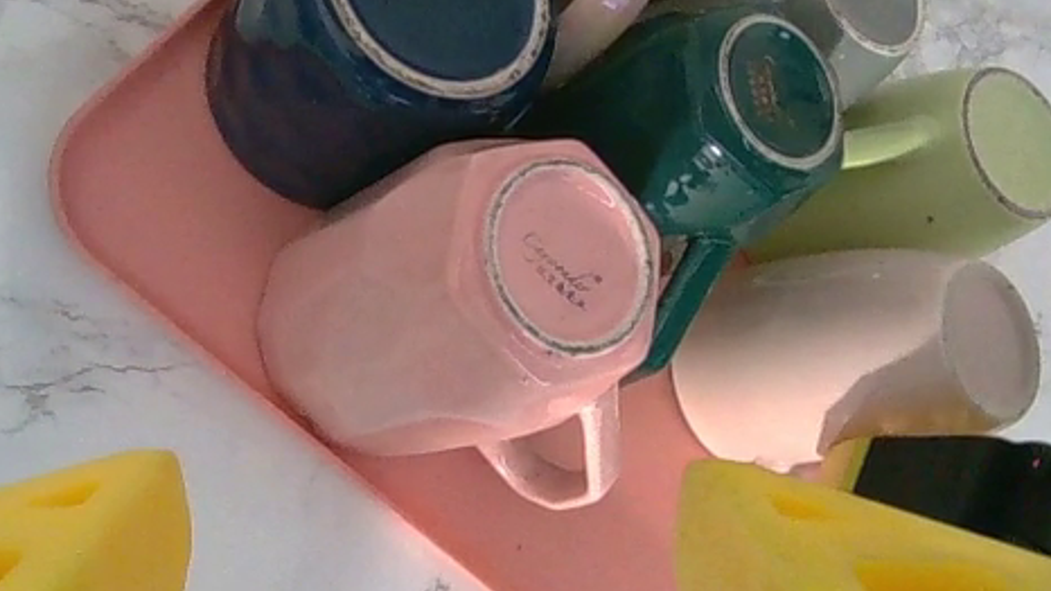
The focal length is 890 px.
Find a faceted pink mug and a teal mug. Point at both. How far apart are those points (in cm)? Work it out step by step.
Faceted pink mug: at (465, 307), depth ≈ 19.4 cm
Teal mug: at (711, 107), depth ≈ 24.0 cm
Gap in the image plane ≈ 8.5 cm
Depth gap = 24.0 − 19.4 = 4.6 cm
Straight-line distance = √(gap in the image plane² + depth gap²) = √(8.5² + 4.6²) = 9.7 cm
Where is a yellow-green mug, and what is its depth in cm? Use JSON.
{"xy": [957, 156], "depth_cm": 30.1}
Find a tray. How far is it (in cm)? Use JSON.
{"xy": [154, 197], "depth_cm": 27.8}
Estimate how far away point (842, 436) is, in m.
0.285
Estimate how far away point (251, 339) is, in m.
0.280
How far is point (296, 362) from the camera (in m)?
0.259
